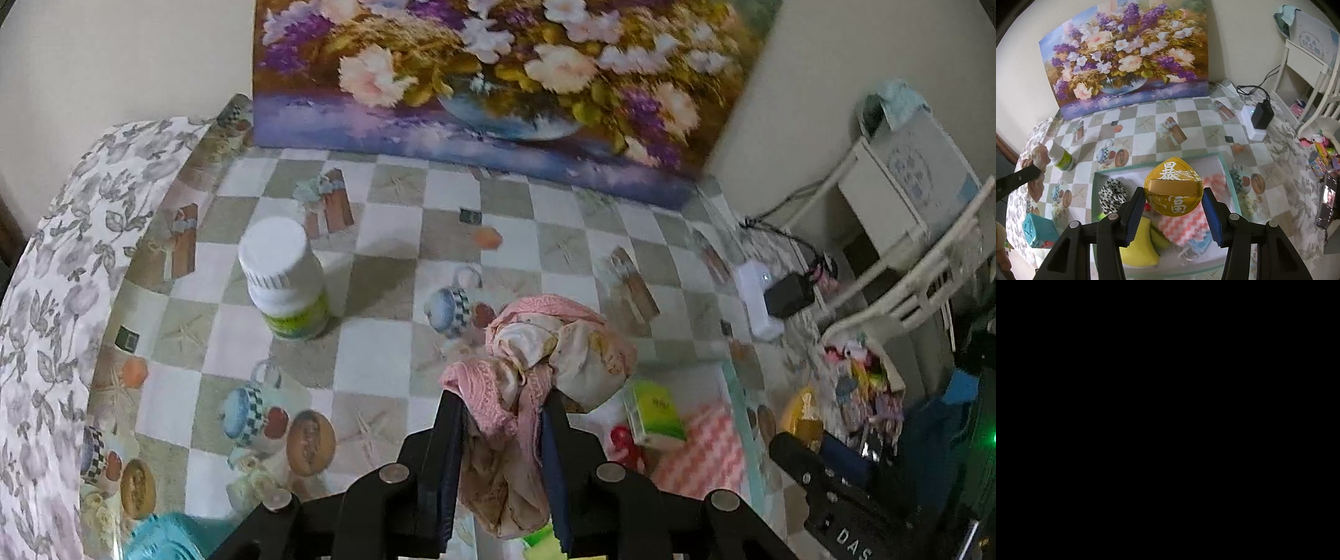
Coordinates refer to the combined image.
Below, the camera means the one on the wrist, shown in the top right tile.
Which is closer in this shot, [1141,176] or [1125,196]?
[1125,196]

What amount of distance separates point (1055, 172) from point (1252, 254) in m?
0.580

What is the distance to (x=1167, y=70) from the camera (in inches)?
15.48

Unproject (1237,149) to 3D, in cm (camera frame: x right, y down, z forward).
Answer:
(17.3, 2.0, 31.5)

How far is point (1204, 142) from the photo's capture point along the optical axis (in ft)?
1.097

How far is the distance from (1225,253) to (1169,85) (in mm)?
476

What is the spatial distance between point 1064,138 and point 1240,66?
73.0 centimetres

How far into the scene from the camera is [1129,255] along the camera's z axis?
0.161 meters

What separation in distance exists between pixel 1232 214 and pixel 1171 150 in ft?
0.870

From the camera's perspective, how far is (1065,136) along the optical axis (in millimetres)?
423

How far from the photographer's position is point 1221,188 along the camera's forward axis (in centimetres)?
24.8

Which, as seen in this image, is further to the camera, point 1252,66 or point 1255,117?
point 1252,66

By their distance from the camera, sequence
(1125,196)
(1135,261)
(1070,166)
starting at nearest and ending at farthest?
(1135,261)
(1125,196)
(1070,166)

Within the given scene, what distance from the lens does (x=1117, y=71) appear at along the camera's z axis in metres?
0.385

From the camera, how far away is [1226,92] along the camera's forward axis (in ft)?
1.496

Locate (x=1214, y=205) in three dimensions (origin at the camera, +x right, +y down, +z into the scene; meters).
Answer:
(0.031, 0.043, 0.081)

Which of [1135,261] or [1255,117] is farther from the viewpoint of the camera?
[1255,117]

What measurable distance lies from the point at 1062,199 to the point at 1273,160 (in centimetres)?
59.2

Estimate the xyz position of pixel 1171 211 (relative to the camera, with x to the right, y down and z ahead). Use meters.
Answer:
(0.003, 0.058, 0.101)

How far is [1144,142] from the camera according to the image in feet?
1.158

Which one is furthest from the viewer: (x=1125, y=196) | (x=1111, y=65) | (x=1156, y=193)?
(x=1111, y=65)

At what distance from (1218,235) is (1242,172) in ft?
0.864

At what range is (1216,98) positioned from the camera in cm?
43.6
